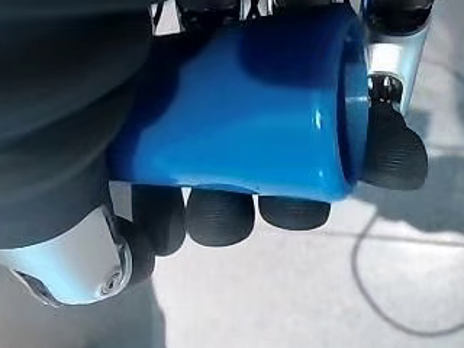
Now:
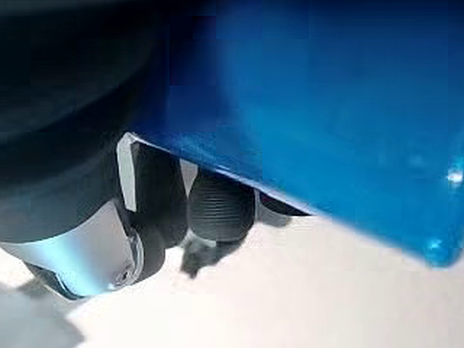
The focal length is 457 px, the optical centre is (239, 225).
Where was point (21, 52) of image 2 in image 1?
on the gripper
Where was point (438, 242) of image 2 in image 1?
moved
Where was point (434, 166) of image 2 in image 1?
moved
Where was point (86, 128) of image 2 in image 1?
on the gripper
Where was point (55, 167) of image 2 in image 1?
on the gripper
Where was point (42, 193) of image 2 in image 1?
on the gripper
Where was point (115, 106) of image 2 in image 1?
on the gripper
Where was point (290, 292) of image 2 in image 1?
out of view
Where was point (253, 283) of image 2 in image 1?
out of view
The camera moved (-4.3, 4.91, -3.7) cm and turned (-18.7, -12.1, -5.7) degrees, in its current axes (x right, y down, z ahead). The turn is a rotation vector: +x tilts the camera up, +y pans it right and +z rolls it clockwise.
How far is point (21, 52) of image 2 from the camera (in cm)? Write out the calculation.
Match in image 1: it moves with the camera, so can't triangulate
Depth by eye ≈ 5.3 cm
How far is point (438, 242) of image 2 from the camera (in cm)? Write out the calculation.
Match in image 1: it moved, so can't triangulate
Depth by eye ≈ 7.0 cm
